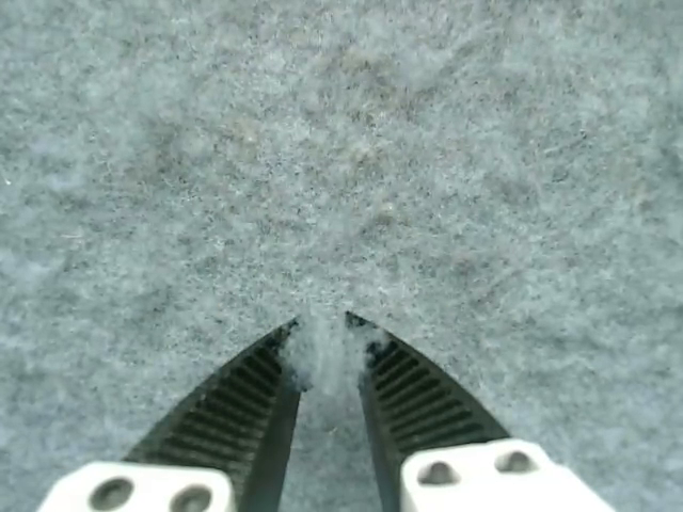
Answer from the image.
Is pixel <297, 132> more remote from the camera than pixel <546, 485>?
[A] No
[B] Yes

B

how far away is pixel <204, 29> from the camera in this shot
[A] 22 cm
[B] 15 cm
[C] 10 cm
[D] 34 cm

B

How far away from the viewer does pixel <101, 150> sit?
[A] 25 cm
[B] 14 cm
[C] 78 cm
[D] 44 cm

B

